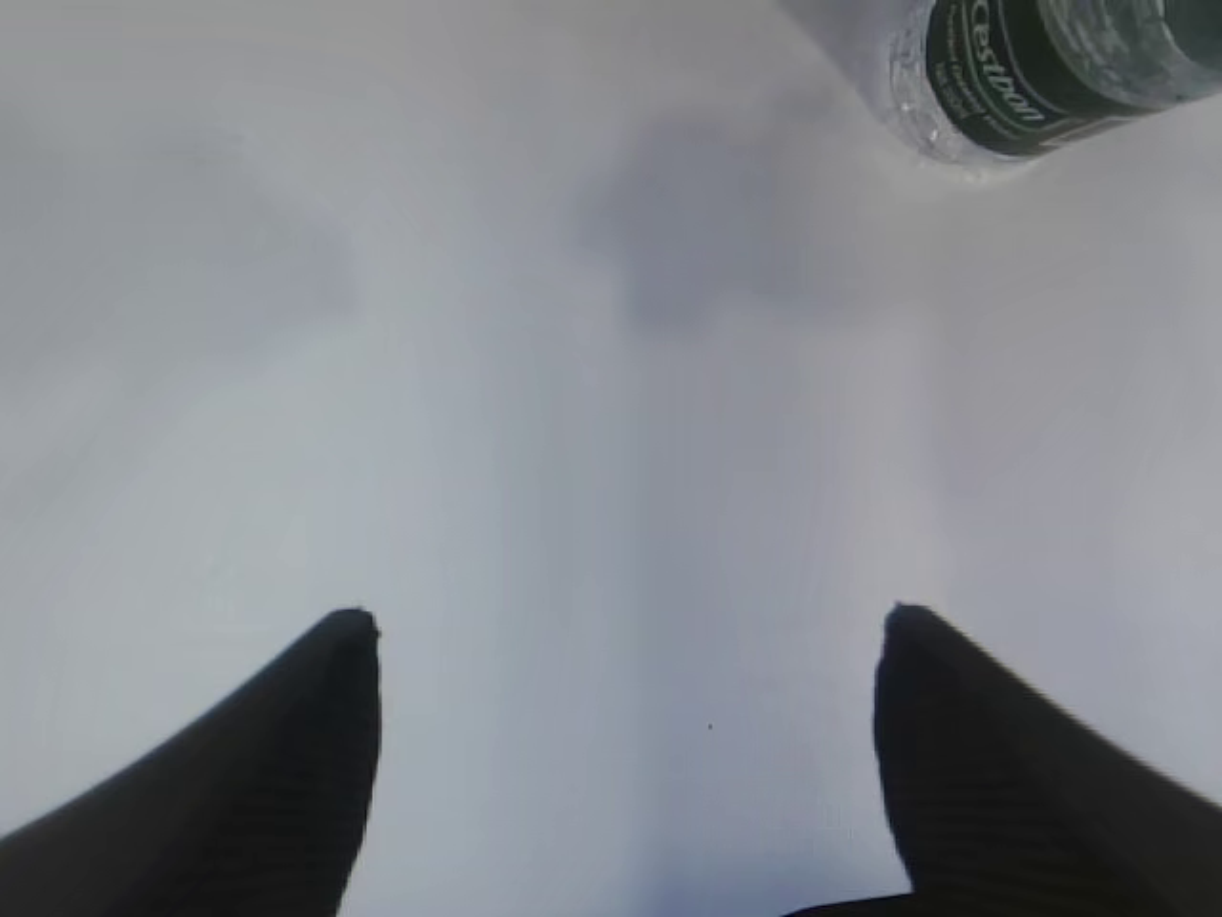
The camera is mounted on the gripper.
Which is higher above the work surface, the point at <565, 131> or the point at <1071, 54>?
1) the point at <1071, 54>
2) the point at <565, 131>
1
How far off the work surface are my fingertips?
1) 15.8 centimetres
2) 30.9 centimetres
1
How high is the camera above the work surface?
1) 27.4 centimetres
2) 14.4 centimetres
1
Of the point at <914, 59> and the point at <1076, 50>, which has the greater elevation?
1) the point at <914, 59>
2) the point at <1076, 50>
2
